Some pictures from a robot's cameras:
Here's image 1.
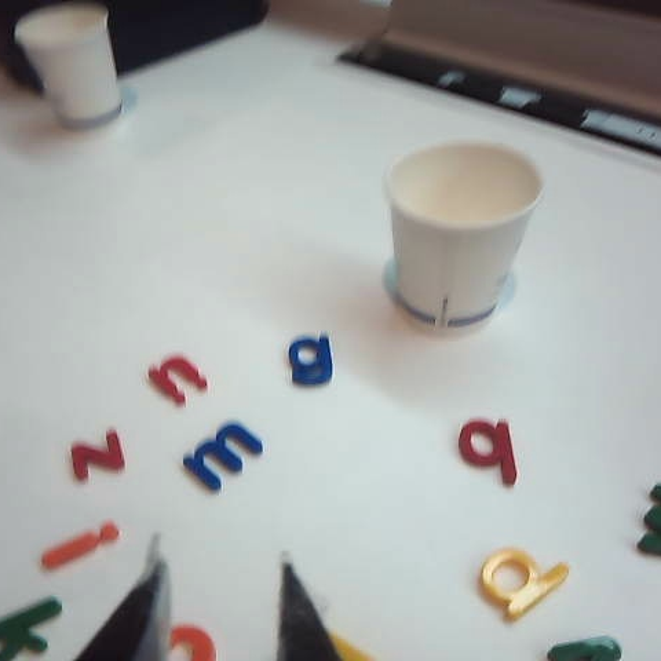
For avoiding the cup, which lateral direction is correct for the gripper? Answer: left
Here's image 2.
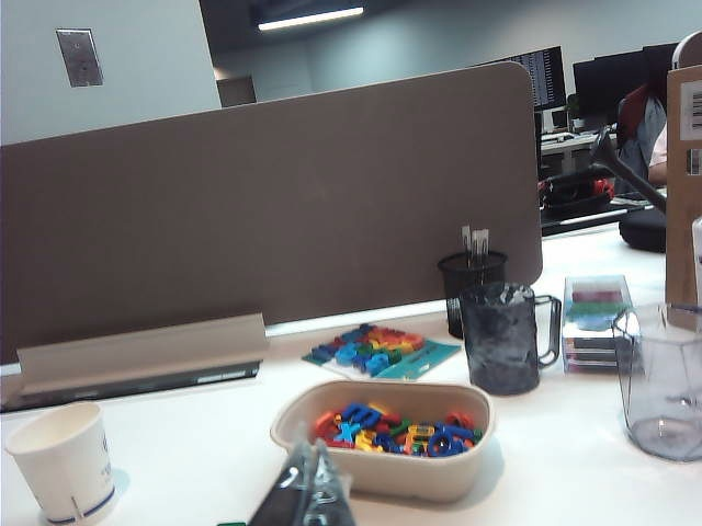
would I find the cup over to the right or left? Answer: left
